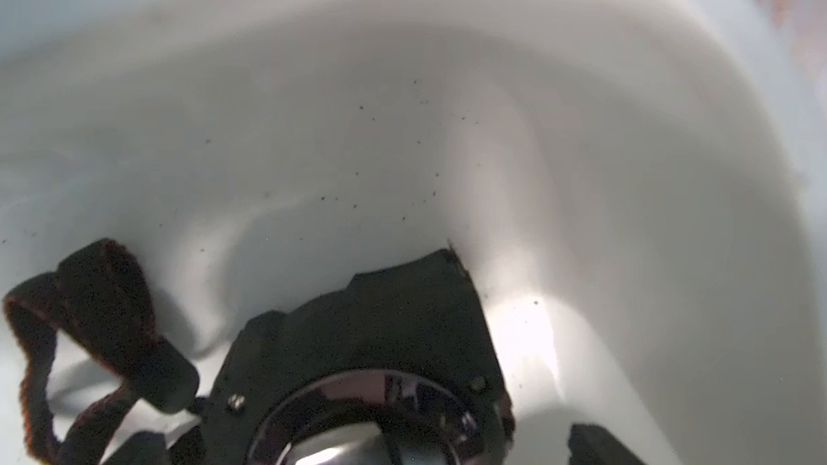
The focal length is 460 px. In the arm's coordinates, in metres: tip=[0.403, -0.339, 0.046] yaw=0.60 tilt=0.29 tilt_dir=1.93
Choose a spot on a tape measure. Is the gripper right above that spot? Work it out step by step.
Tape measure: pixel (364, 374)
Going straight down, the gripper lands at: (366, 435)
Offset right in the image ~ -0.001 m
Offset up in the image ~ 0.015 m
Image right, in the arm's axes = (cos(yaw), sin(yaw)) = (cos(0.60), sin(0.60)) = (0.825, 0.565)
Image up, in the arm's axes = (-sin(yaw), cos(yaw)) = (-0.565, 0.825)
Move = offset right * image right + offset up * image up = -0.001 * (0.825, 0.565) + 0.015 * (-0.565, 0.825) = (-0.009, 0.012) m
Goal = tip + move = (0.403, -0.339) + (-0.009, 0.012) = (0.394, -0.327) m
Length of the move = sqrt((-0.009)**2 + 0.012**2) = 0.015 m
Lined up (within 0.02 m)? 0.015 < 0.02, so yes
